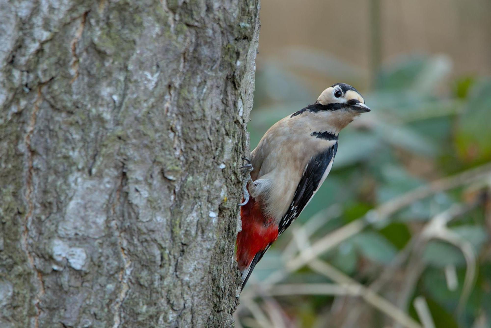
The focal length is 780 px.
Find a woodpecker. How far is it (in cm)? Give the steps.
Position in the image: (291, 170)
Opposite edges: (242, 288), (342, 83)
Apparent span = √((342 - 242)² + (288 - 83)²) = 228 px
Actual span ≈ 19.5 cm
Distance = focal length × actual span / apparent span = 780 × 19.5 / 228 = 66.7 cm
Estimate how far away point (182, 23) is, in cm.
45.8
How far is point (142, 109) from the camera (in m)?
0.45
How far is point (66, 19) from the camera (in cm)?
43.4
